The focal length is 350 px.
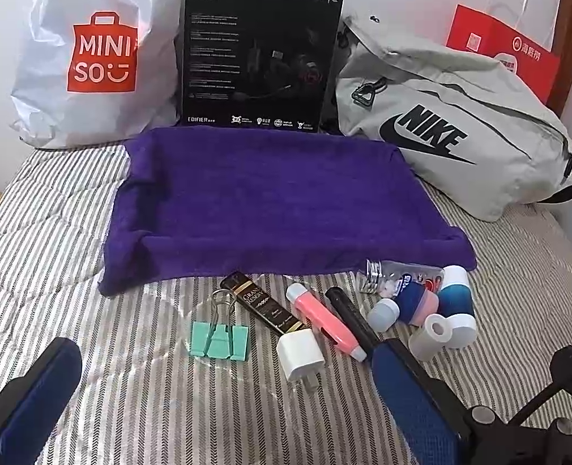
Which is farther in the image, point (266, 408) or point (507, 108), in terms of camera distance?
point (507, 108)

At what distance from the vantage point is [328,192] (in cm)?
41.7

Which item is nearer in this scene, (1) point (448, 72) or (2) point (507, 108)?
(2) point (507, 108)

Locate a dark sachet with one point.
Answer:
(265,310)

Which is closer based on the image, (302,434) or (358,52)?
(302,434)

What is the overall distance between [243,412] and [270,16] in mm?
447

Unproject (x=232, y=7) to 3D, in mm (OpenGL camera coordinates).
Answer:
(-57, 292, -381)

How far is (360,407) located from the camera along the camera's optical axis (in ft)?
0.763

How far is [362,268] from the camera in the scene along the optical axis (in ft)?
1.057

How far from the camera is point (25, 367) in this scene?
197 mm

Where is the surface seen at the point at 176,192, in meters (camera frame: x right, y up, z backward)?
(-0.119, 0.045, -0.370)

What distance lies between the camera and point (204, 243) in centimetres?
27.9

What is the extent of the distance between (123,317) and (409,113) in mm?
430

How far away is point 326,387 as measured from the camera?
0.242 m

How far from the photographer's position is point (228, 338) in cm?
24.7

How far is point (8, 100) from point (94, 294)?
1.655ft

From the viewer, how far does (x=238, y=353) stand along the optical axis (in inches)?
9.64

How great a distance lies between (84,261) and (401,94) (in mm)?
455
